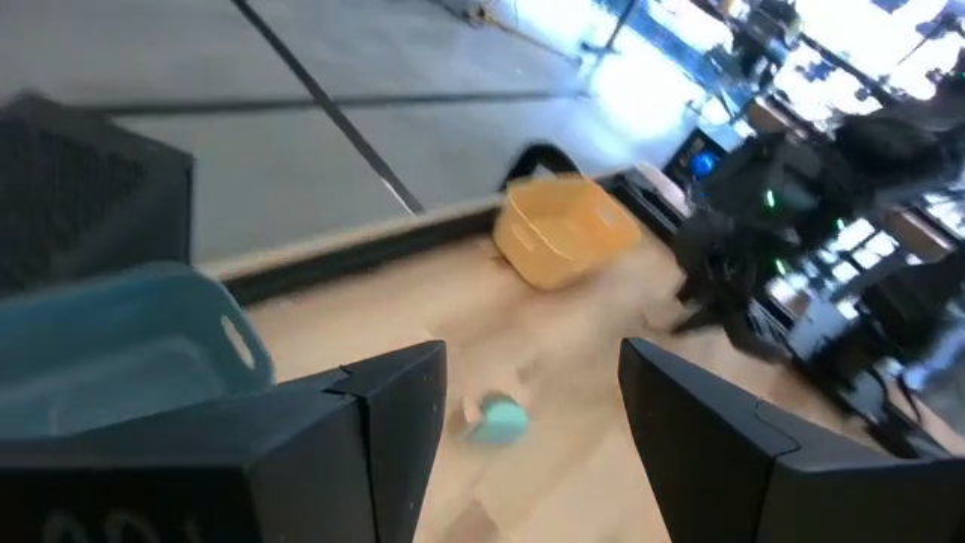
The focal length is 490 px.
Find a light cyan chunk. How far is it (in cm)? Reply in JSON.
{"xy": [498, 418], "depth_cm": 33.9}
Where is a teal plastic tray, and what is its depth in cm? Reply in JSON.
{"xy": [130, 340], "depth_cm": 28.3}
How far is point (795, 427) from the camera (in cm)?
6.5
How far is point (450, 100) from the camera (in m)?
2.555
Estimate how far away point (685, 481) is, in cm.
7.7
